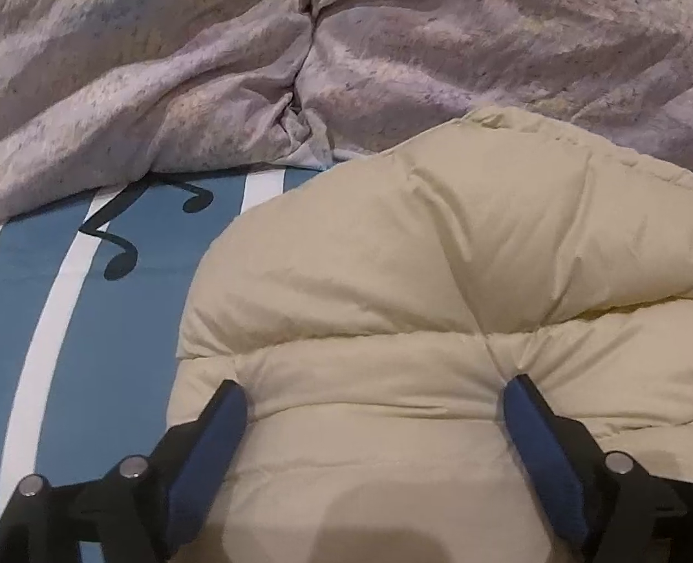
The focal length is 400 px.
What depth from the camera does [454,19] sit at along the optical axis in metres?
0.214

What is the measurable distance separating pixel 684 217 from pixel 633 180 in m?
0.023

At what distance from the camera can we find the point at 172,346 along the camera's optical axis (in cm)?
19.1

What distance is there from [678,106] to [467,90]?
7.10 inches

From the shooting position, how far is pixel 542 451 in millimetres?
80

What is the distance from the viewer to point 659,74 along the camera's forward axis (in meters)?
0.199

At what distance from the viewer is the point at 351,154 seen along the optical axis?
0.930 feet

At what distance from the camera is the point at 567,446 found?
0.073 metres

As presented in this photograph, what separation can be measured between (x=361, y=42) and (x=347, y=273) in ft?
0.703

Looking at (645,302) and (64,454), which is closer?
(645,302)

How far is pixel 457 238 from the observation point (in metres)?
0.105

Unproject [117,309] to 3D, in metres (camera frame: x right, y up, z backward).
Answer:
(-0.134, -0.016, -0.204)

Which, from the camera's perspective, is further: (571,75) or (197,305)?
(571,75)

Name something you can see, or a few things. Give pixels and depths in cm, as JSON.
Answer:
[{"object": "bundled jacket", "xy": [443, 315], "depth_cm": 10.7}]

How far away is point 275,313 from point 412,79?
0.681ft

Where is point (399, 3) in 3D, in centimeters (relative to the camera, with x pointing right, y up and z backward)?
(3.3, 19.1, -22.3)

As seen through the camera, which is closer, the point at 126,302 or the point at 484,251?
the point at 484,251

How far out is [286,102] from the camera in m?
0.276
